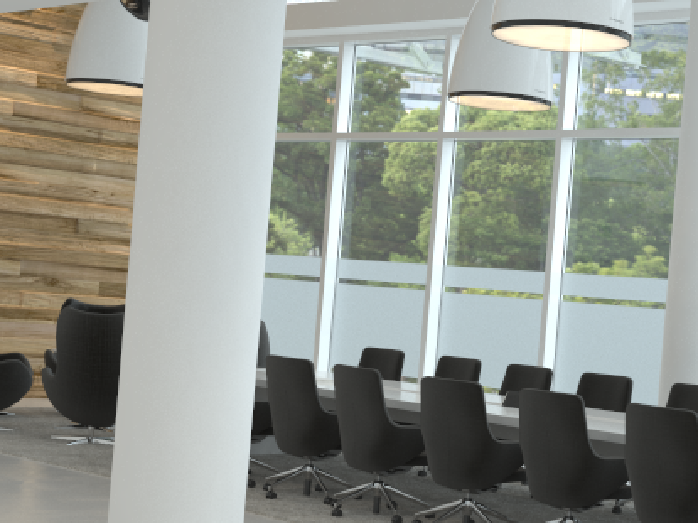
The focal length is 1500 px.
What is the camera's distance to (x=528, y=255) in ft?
49.2

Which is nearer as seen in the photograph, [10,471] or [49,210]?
[10,471]

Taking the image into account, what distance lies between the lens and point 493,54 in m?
11.9

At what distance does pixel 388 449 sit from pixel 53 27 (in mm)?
8839

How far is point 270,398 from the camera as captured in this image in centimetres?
1032

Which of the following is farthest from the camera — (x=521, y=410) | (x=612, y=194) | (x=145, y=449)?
(x=612, y=194)

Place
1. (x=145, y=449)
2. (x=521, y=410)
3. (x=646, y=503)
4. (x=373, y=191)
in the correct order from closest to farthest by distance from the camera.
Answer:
(x=145, y=449)
(x=646, y=503)
(x=521, y=410)
(x=373, y=191)

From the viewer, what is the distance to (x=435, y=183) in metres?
15.8

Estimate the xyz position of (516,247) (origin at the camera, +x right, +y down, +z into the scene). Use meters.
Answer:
(1.71, -0.15, 15.12)

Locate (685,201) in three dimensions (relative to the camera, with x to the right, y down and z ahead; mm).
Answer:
(2864, -513, 12558)

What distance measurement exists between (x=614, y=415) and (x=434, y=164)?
6311mm

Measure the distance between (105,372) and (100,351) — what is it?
0.56 ft

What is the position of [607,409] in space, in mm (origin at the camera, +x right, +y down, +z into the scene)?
(1967, 1123, 11227)

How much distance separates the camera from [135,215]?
740cm

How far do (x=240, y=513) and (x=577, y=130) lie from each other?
7.98 meters

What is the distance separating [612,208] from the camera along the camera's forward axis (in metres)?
14.3

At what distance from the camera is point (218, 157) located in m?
7.22

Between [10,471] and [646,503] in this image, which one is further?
[10,471]

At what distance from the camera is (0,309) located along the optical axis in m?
16.3

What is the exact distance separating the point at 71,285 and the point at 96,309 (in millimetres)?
1672

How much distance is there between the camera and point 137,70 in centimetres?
1353

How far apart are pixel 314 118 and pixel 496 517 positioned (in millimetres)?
8893
